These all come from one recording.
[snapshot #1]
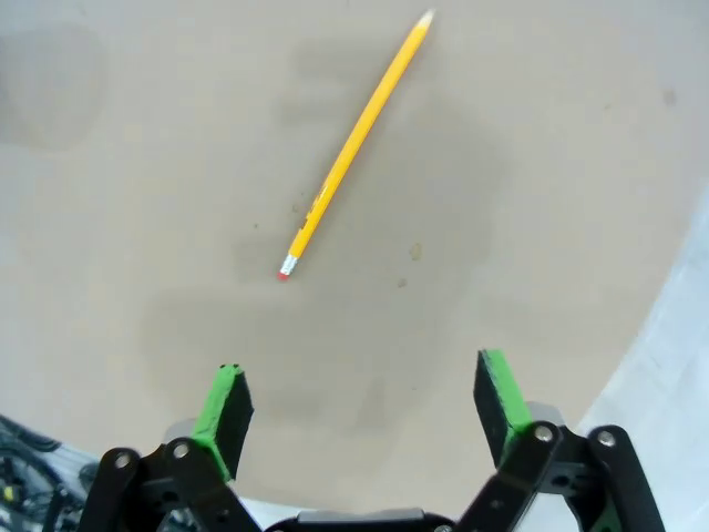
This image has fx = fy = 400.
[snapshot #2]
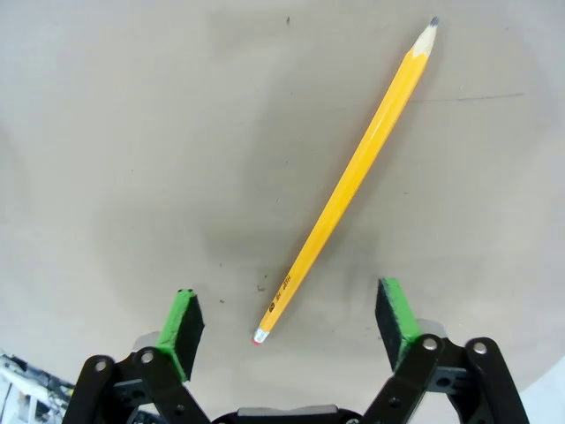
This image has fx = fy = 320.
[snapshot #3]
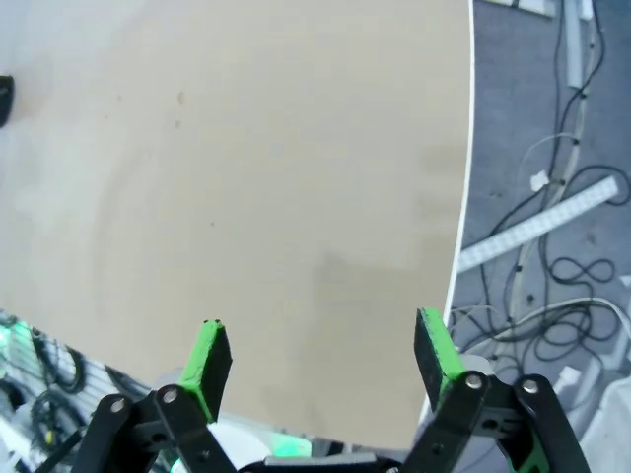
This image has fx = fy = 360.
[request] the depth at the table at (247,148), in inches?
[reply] 10.2 inches
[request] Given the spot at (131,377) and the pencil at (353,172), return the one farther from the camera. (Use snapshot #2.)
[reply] The pencil at (353,172)
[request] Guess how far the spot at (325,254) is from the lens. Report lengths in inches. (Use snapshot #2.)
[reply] 5.7 inches
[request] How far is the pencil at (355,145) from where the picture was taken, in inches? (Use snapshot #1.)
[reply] 8.4 inches
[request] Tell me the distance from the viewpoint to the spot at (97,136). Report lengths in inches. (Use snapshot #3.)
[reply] 11.7 inches
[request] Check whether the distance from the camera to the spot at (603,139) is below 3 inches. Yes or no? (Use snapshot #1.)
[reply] No
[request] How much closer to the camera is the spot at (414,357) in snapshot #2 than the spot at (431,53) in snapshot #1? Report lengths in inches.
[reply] 4.4 inches
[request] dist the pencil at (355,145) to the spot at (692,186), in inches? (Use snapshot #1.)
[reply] 10.7 inches
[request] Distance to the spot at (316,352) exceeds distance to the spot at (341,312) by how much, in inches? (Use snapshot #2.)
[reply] 1.1 inches
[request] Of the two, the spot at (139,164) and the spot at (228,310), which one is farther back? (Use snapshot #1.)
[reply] The spot at (228,310)
